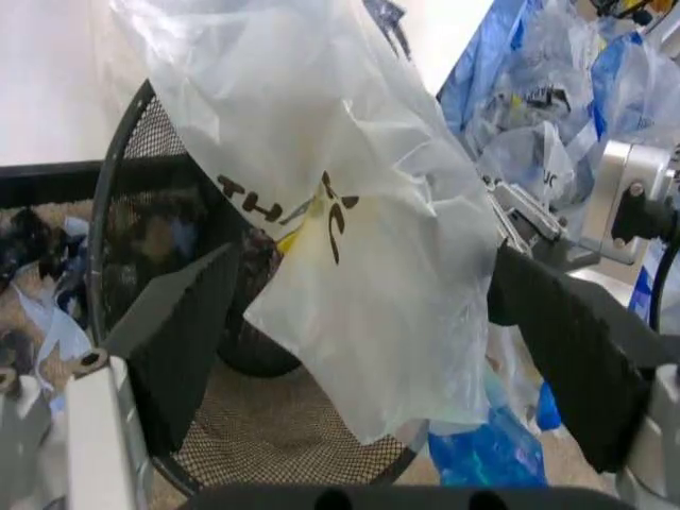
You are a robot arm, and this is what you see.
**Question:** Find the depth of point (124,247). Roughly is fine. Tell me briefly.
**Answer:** The range from the camera to point (124,247) is 459 millimetres.

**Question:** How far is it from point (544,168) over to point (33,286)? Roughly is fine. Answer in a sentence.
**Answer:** Point (33,286) lies at a distance from point (544,168) of about 753 millimetres.

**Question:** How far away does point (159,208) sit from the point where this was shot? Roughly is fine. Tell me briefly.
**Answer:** The camera sees point (159,208) at a depth of 503 millimetres.

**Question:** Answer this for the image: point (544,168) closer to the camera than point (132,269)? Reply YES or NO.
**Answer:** NO

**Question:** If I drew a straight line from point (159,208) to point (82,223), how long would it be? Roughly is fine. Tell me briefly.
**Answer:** distance from point (159,208) to point (82,223) is roughly 97 millimetres

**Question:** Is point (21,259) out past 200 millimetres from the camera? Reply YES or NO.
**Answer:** YES

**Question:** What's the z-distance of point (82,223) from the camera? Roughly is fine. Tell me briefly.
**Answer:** The distance between the lens and point (82,223) is 434 millimetres.

